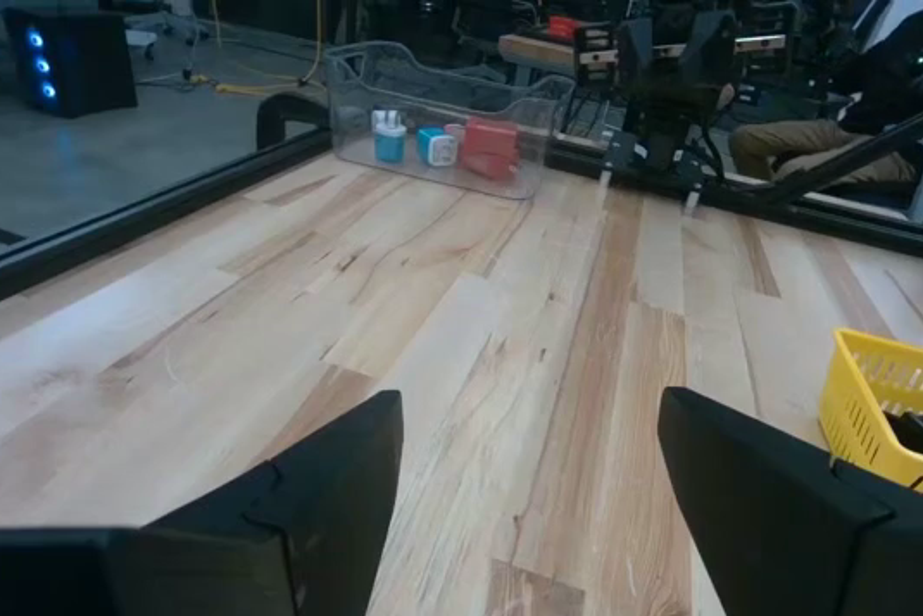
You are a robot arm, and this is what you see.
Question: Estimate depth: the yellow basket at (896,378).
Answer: ~0.335 m

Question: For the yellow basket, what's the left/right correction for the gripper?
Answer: right 0.236 m

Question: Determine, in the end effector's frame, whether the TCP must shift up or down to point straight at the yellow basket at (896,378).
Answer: down

